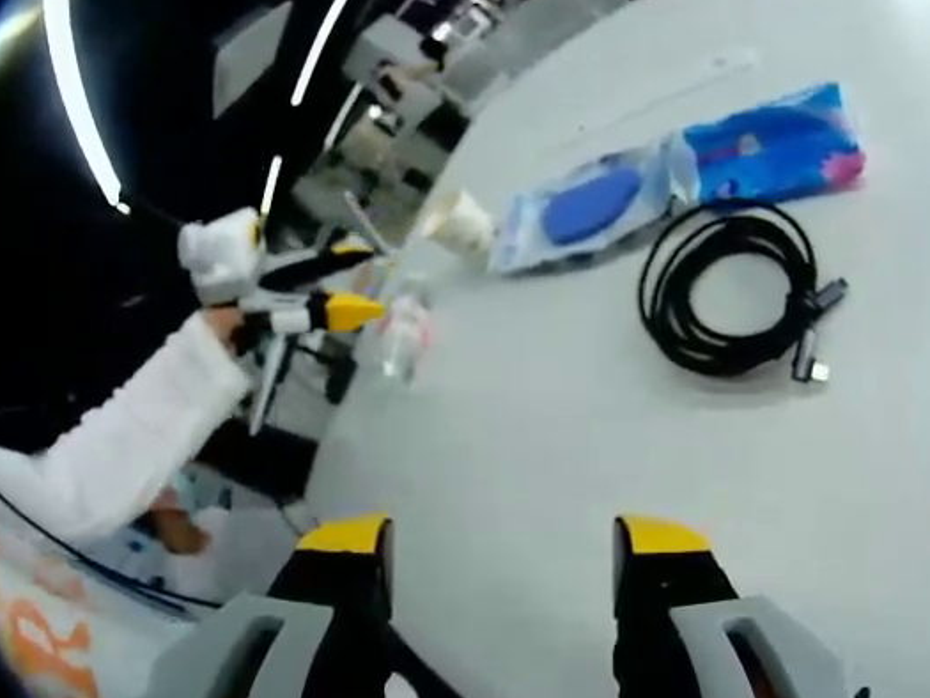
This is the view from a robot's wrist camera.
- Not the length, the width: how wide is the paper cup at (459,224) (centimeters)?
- The paper cup at (459,224) is approximately 6 centimeters in width.
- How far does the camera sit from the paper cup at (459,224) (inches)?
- From the viewpoint of this photo, the paper cup at (459,224) is 15 inches away.
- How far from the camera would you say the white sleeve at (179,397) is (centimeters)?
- Seen from the camera, the white sleeve at (179,397) lies at a depth of 26 centimeters.
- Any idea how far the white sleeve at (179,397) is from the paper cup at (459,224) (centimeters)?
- The distance of the white sleeve at (179,397) from the paper cup at (459,224) is about 33 centimeters.
